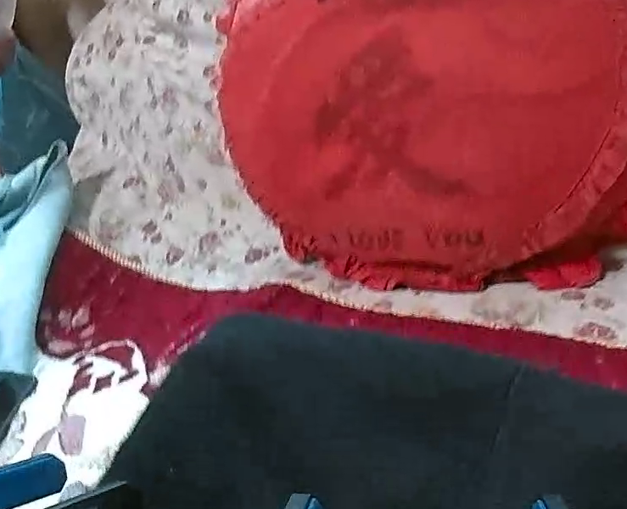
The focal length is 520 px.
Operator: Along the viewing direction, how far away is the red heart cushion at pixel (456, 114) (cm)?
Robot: 34.1 centimeters.
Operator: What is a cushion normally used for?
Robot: Resting or leaning on comfortably
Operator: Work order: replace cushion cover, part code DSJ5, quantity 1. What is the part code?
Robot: The part code is DSJ5.
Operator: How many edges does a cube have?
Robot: Twelve edges
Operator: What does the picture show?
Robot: It shows a red ruffled cushion on floral fabric, with black material in front of it.
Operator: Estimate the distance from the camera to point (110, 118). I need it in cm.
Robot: 81.7 centimeters.
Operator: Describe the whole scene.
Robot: A red cushion with a ruffled edge and dark printed markings lies on pale floral fabric. Below it are a strip of deep red patterned cloth and a large piece of black material. Light blue fabric is at the left, and blue and black gripper parts show along the bottom edge.
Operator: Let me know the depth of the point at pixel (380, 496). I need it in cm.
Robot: 17.8 centimeters.
